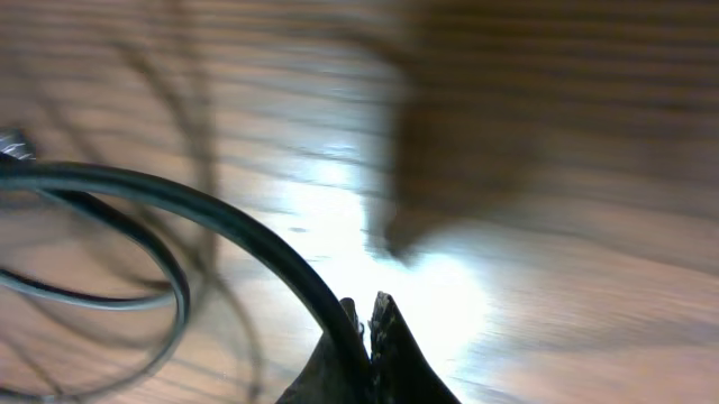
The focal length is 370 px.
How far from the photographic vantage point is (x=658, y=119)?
0.08 meters

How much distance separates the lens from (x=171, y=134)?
0.364 feet

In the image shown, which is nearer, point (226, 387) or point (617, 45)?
point (617, 45)

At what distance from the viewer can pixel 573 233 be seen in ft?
0.31

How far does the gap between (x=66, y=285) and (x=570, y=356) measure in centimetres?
19.1

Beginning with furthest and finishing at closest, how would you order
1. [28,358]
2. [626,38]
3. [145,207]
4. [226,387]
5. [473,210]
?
[28,358]
[226,387]
[145,207]
[473,210]
[626,38]

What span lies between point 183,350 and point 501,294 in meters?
0.13

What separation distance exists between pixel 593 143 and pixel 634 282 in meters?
0.04

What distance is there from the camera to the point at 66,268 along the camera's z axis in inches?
5.78

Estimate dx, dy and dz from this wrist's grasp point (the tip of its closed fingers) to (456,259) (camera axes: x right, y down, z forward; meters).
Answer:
(0.029, -0.018, 0.011)

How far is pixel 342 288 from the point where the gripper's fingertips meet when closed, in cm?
2.5

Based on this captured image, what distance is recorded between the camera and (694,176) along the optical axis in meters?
0.08

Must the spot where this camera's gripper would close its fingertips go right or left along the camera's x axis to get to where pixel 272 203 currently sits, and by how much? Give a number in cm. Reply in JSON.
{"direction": "left", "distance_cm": 2.6}

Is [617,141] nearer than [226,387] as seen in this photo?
Yes

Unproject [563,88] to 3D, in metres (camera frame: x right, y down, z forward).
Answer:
(0.047, -0.026, 0.083)

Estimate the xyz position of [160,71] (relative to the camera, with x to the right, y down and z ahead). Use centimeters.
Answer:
(-5.6, -3.7, 10.4)

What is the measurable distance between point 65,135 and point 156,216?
4.0 cm

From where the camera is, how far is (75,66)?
0.360 ft

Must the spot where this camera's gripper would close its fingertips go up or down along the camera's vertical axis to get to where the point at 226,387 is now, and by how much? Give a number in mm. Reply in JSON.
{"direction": "down", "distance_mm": 44}

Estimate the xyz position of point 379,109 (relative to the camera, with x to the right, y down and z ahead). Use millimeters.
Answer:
(6, -24, 94)

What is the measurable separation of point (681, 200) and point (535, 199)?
0.106 feet

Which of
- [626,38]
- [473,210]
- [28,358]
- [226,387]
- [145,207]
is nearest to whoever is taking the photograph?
[626,38]

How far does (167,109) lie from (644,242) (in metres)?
0.14

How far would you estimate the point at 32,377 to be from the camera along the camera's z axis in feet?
0.61

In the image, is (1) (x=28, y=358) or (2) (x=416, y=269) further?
(1) (x=28, y=358)

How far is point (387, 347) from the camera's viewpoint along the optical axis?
7.2cm

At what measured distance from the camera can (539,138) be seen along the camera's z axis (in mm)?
88
